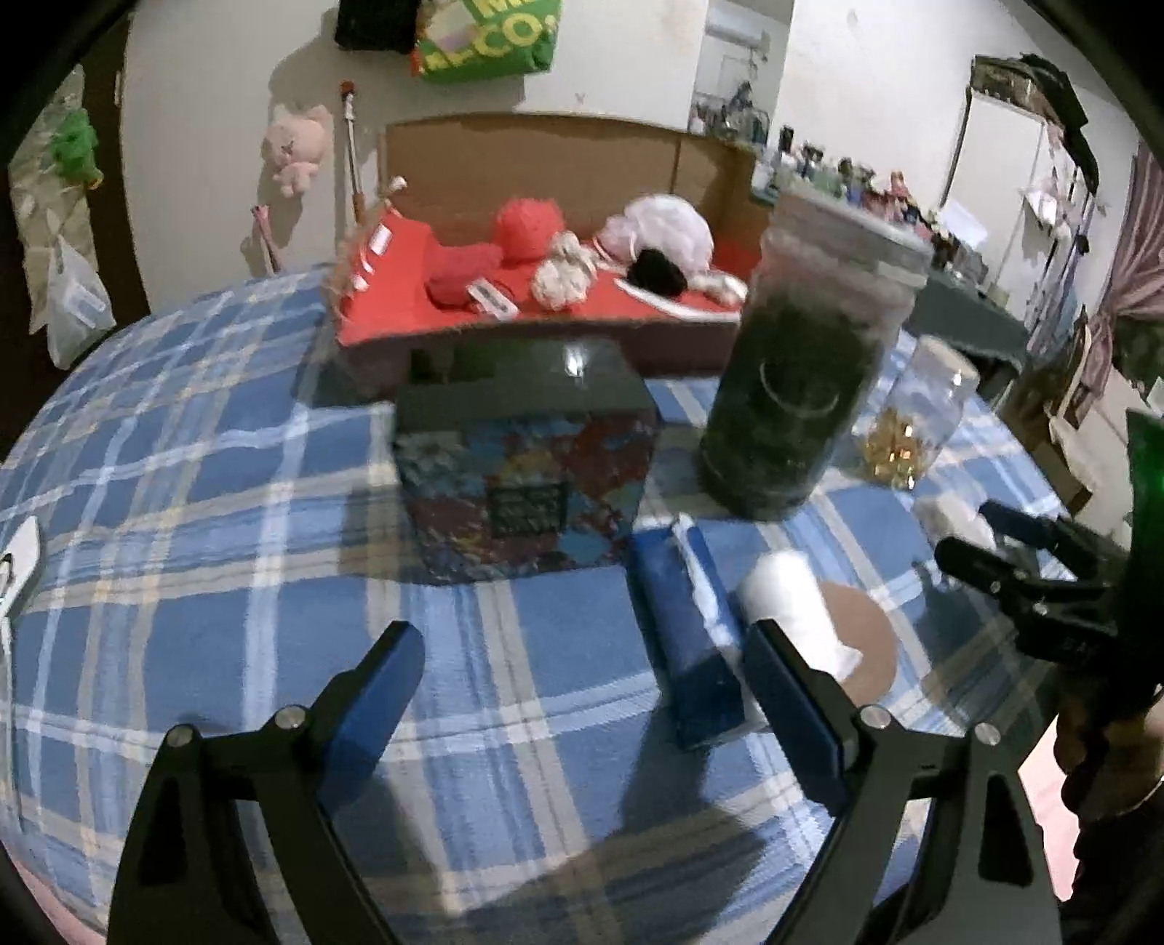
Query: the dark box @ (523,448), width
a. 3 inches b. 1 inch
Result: a
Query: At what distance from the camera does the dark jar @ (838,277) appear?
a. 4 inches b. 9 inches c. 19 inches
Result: a
